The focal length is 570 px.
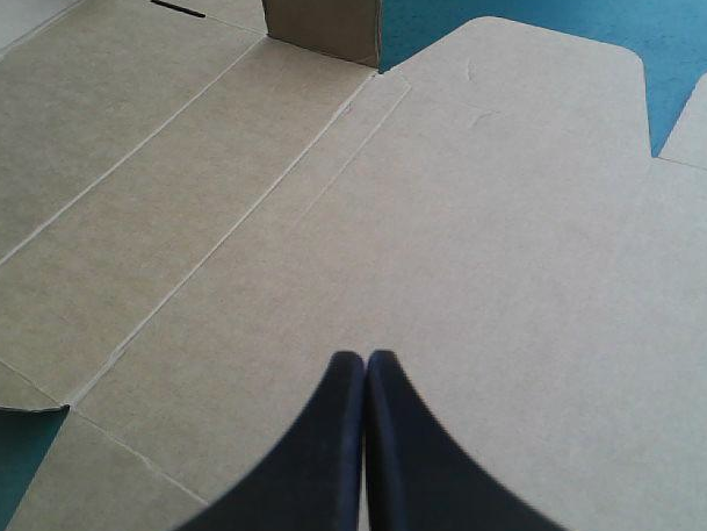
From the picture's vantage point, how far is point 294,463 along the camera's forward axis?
79mm

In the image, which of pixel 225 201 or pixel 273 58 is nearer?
pixel 225 201

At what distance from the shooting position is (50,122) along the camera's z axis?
382 millimetres

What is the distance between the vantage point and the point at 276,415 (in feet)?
0.84

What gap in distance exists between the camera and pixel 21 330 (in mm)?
289

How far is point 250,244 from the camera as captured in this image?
0.31 m

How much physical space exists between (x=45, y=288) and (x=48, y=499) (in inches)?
4.30

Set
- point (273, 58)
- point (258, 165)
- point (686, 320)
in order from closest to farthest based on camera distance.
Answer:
1. point (686, 320)
2. point (258, 165)
3. point (273, 58)

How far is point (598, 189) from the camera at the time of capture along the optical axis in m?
0.32

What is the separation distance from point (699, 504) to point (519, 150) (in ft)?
0.66

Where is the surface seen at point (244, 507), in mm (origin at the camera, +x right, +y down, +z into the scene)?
(-13, 28, 68)

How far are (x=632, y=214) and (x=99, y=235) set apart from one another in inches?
11.48

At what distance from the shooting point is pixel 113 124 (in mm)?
377

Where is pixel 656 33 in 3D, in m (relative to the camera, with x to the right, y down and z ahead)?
(0.212, -0.163, 0.398)

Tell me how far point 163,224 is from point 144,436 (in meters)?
0.12

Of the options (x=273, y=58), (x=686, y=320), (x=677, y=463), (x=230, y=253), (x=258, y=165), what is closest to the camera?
(x=677, y=463)

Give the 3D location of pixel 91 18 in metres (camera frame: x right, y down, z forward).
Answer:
(-0.210, -0.198, 0.455)

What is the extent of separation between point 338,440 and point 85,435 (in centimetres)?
21.1

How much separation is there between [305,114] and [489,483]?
32.7 cm

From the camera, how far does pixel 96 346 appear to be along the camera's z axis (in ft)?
0.92

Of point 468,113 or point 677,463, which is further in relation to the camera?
point 468,113

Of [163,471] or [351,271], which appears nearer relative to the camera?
[163,471]

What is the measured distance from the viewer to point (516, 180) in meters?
0.33
